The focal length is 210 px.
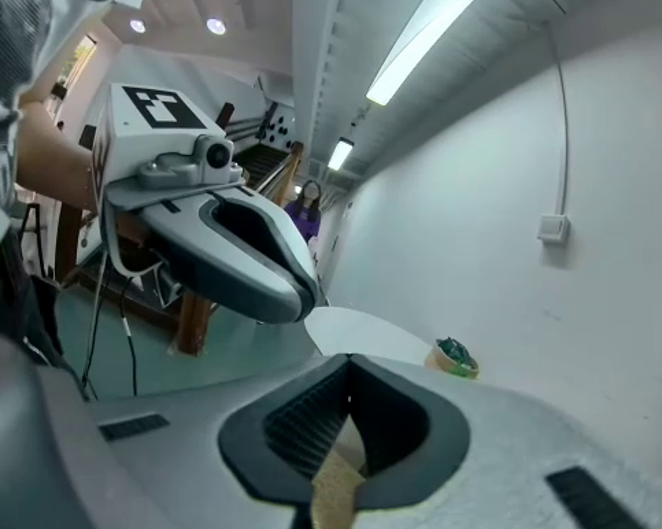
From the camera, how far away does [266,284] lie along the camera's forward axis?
0.301 ft

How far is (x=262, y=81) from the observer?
338.0 cm

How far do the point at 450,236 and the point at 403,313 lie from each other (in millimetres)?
564

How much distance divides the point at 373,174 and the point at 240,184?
11.004 ft

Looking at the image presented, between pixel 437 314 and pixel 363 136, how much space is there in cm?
276.7

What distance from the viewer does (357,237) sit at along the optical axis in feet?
9.508

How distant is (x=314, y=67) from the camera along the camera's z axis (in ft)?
4.481

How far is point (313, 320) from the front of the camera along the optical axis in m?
0.812

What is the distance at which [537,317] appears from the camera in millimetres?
471

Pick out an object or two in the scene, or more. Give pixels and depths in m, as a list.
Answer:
- bowl [457, 357]: 0.585 m

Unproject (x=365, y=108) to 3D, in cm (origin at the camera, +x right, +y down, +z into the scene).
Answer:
(37.5, -182.8, 203.4)

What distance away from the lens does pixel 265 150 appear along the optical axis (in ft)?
15.415

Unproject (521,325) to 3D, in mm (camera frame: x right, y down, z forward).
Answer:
(636, 217, 521)

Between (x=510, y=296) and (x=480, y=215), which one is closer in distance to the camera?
(x=510, y=296)

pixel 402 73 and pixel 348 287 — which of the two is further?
pixel 348 287

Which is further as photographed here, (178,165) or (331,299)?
(331,299)

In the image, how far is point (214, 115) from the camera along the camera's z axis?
8.921ft

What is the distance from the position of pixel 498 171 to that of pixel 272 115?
19.307 ft
